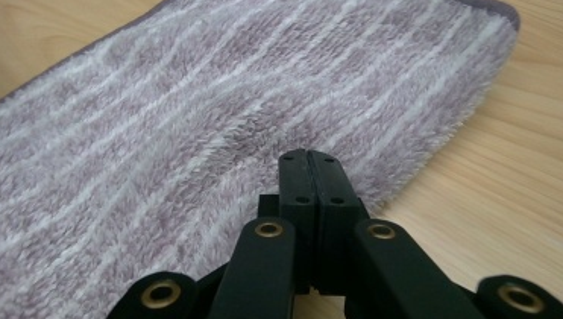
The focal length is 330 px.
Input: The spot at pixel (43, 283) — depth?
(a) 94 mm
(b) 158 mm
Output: a
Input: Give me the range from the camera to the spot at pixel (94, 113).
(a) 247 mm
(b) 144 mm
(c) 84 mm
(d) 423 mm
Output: b
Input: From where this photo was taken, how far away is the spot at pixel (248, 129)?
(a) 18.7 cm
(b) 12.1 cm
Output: b
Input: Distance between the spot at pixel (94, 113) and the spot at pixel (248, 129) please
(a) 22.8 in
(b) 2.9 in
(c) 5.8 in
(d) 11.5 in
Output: b
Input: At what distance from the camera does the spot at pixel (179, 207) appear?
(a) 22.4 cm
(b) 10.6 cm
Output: b
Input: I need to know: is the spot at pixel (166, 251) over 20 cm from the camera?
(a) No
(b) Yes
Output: a
